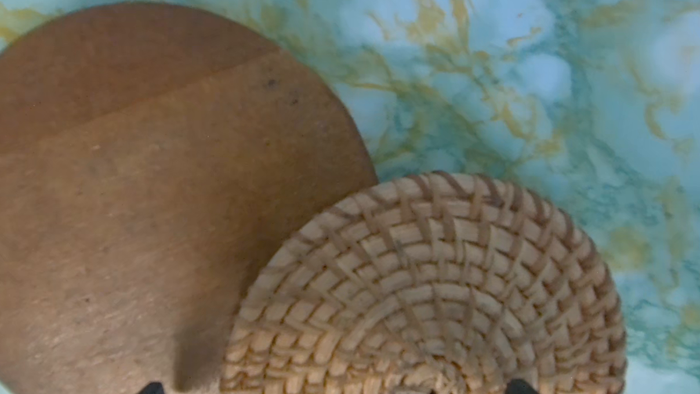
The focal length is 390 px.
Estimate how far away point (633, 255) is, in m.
0.12
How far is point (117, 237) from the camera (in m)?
0.10
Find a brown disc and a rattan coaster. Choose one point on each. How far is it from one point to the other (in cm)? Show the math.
Brown disc: pixel (131, 228), depth ≈ 9.7 cm
Rattan coaster: pixel (422, 323), depth ≈ 9.6 cm
Offset across the image ≈ 7.6 cm
Depth offset = 9.7 - 9.6 = 0.1 cm
Total distance = sqrt(offset across the image^2 + depth offset^2) = sqrt(7.6^2 + 0.1^2) = 7.6 cm
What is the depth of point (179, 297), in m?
0.10
